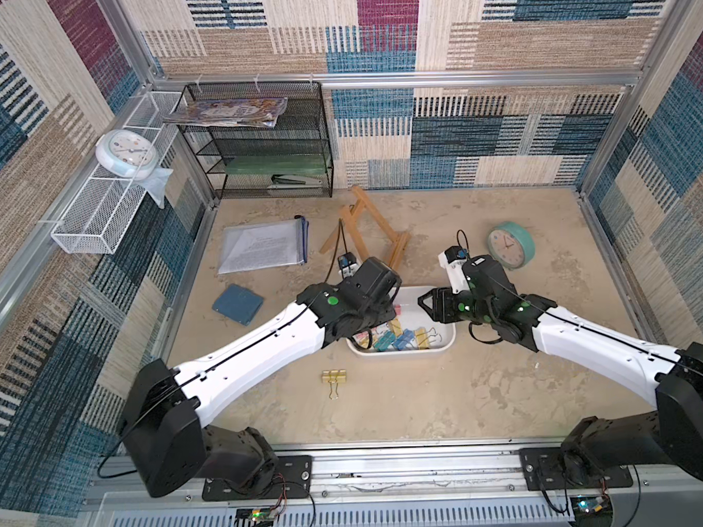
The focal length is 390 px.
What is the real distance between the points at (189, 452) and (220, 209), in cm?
89.7
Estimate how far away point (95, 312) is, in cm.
77.1
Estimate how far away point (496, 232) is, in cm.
101.6
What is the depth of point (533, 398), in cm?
84.4
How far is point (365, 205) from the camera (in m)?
0.924
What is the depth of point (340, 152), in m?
1.150
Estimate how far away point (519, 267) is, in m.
1.004
